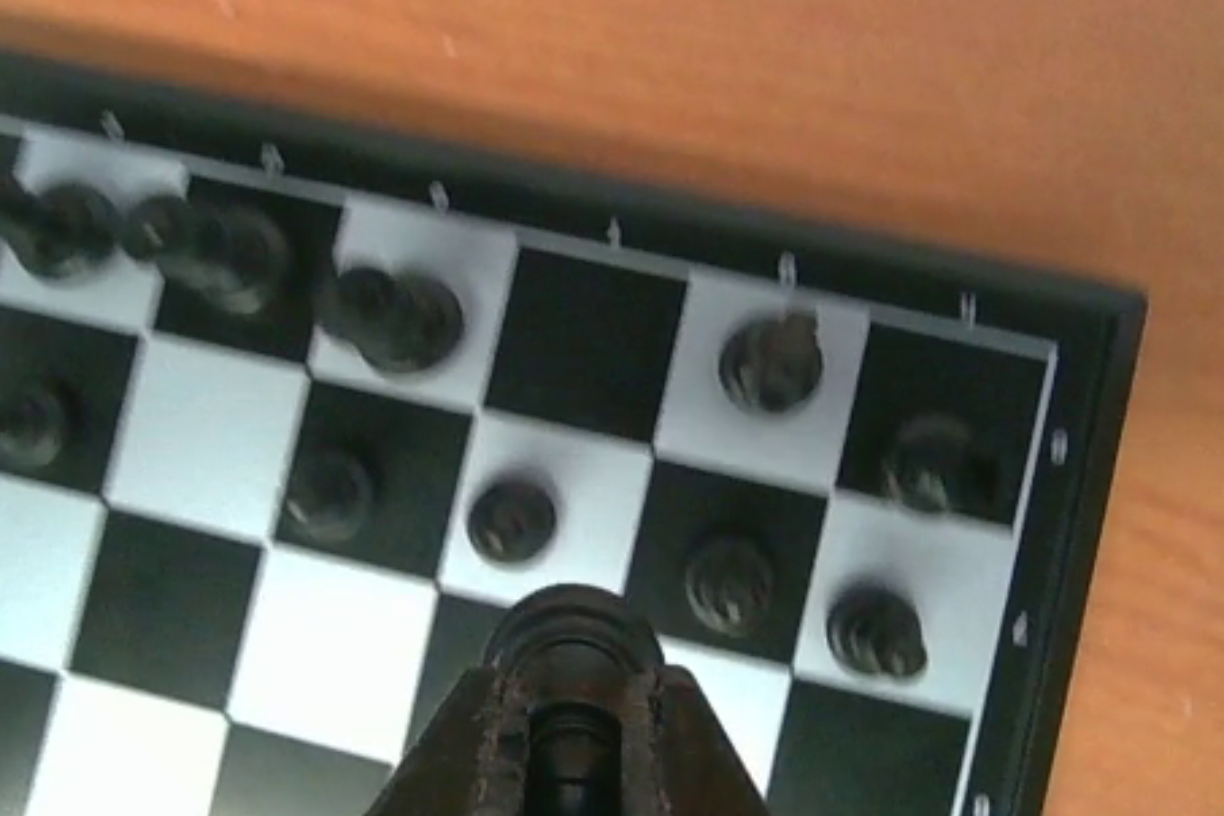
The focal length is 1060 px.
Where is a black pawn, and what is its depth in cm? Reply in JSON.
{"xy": [871, 625], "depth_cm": 17.6}
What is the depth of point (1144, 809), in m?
0.192
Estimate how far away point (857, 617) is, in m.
0.177
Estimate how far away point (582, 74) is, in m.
0.207
